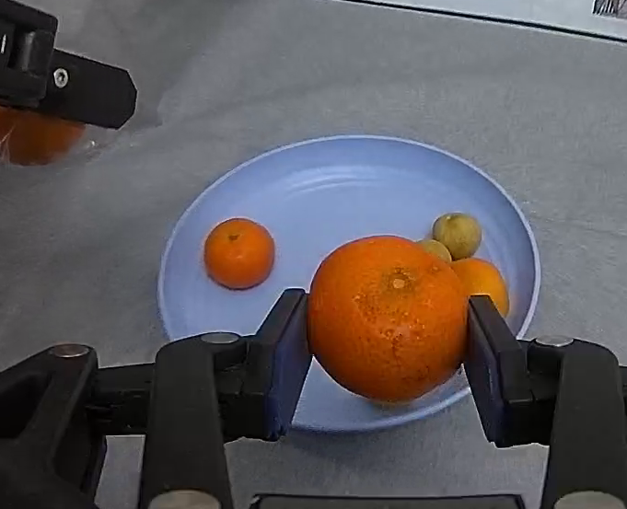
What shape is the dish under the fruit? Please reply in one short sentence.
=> The dish is round.
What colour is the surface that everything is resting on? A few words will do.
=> Plain grey
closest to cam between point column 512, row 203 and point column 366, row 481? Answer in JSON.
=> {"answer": "point column 366, row 481"}
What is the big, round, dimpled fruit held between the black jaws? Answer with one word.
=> Orange
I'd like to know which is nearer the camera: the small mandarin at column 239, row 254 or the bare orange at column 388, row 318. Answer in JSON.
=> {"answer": "bare orange"}
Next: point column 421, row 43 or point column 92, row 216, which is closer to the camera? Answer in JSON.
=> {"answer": "point column 92, row 216"}
